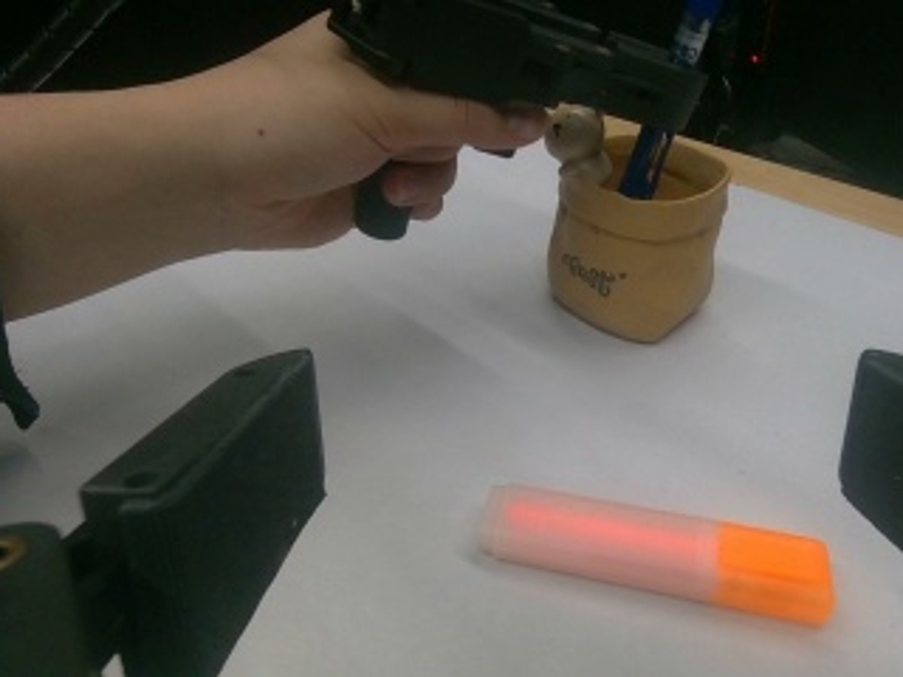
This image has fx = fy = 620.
Q: How much does the highlighter measure along its longest side?
a) 18 centimeters
b) 28 centimeters
c) 11 centimeters
A: c)
Q: Measure the width of the highlighter from the image.
a) 9 centimeters
b) 1 centimeter
c) 5 centimeters
d) 3 centimeters
A: d)
Q: How far back from the lens is the holder?
a) 27 centimeters
b) 58 centimeters
c) 6 centimeters
d) 13 centimeters
A: a)
Q: Figure out whether the highlighter or the pen is nearer the camera.
a) the pen
b) the highlighter
A: b)
